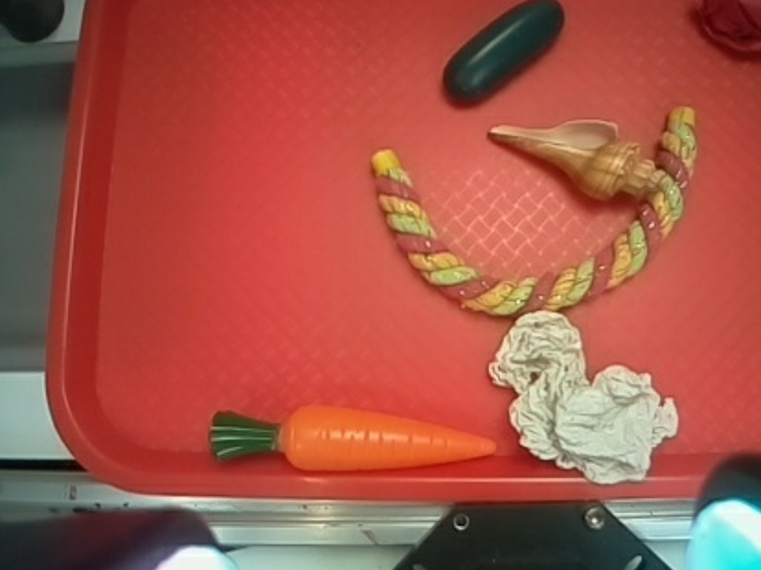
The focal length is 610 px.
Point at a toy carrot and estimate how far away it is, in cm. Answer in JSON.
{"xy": [357, 440], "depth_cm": 26.9}
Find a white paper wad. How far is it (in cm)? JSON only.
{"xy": [585, 405], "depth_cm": 26.1}
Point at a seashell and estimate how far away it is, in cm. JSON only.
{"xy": [576, 151], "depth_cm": 28.8}
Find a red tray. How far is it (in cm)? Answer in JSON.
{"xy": [247, 127], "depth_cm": 30.9}
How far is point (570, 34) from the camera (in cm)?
31.7
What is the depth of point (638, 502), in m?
0.28
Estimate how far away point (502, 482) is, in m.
0.27
